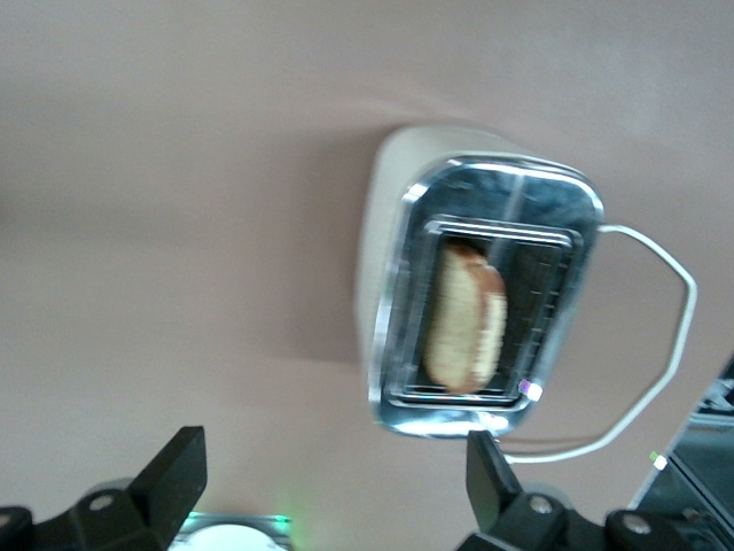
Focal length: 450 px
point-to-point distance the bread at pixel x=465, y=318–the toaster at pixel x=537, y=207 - 0.092 meters
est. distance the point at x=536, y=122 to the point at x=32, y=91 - 0.484 meters
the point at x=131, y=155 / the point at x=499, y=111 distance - 0.371 meters
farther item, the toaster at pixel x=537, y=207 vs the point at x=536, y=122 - the point at x=536, y=122
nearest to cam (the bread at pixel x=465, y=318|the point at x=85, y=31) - the bread at pixel x=465, y=318
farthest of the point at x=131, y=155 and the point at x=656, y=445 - the point at x=656, y=445
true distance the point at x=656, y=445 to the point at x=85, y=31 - 0.908 meters
